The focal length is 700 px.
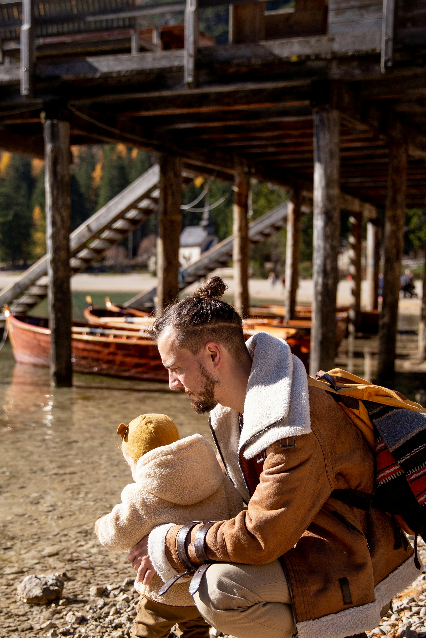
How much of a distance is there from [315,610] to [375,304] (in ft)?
86.5

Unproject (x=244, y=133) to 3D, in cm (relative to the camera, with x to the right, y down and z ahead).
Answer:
(57, -328, 1264)

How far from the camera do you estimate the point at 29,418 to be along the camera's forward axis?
387 inches

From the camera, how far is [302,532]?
2.38 metres

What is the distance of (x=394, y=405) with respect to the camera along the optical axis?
8.82 ft

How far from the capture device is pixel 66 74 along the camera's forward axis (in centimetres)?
991

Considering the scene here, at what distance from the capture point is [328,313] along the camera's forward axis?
30.8 feet

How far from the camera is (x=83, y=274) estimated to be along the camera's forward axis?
75.8 m

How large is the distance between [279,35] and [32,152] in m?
5.88

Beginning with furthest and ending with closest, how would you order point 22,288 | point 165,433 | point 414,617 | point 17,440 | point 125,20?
point 22,288 > point 125,20 > point 17,440 > point 414,617 > point 165,433

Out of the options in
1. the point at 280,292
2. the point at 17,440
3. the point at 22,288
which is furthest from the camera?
the point at 280,292

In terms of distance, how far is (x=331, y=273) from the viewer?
30.4 ft

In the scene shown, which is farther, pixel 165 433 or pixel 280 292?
pixel 280 292

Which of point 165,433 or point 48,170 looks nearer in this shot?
point 165,433

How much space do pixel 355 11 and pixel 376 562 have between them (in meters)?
7.44

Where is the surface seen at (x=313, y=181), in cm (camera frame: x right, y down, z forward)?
(268, -367, 1899)

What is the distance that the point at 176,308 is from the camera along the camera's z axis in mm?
2622

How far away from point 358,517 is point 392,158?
379 inches

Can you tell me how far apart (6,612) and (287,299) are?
1591cm

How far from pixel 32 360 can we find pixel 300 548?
43.1 ft

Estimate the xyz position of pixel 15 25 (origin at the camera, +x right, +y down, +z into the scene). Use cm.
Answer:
(-280, -416, 1026)

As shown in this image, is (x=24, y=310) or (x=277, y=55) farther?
(x=24, y=310)

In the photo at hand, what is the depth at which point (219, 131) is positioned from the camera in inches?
516
